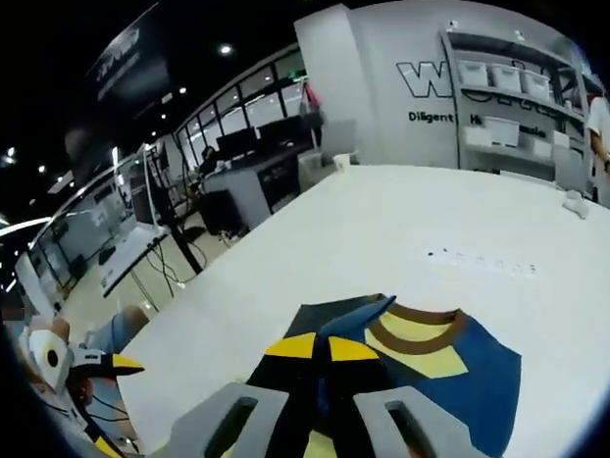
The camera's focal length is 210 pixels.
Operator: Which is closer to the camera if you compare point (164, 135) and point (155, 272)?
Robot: Point (155, 272)
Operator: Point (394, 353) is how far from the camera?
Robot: 200 mm
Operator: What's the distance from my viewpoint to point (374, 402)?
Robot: 48 mm
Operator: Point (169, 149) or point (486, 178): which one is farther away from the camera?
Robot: Point (169, 149)
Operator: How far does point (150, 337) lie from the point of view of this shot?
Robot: 309 mm
